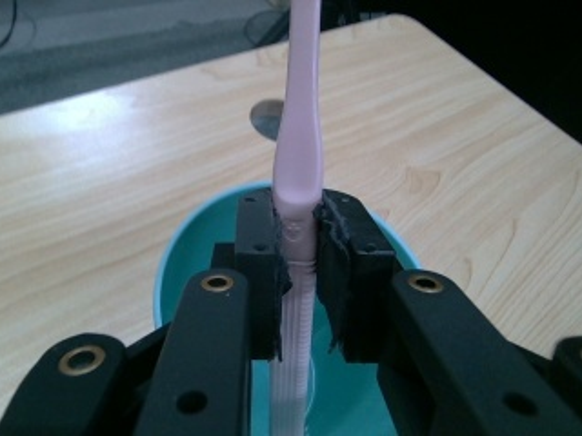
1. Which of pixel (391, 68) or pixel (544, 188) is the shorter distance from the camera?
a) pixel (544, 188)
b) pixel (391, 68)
a
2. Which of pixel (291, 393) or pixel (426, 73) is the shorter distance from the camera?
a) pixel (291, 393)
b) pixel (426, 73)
a
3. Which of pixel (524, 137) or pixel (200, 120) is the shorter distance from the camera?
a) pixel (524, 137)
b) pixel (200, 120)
b
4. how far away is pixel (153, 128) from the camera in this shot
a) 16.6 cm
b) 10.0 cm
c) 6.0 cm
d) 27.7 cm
d
